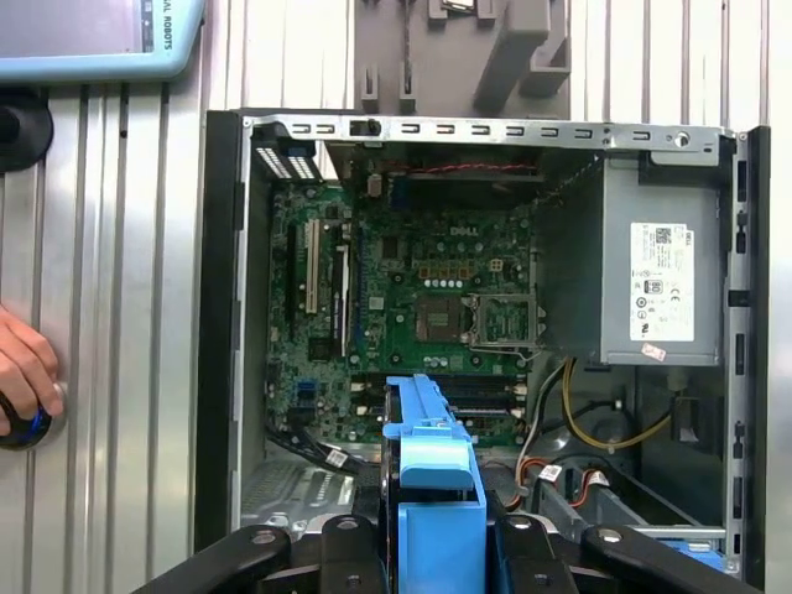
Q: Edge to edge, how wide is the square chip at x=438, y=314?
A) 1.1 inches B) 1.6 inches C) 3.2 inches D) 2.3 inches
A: B) 1.6 inches
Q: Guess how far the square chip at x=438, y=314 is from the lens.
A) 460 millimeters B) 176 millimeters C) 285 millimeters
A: A) 460 millimeters
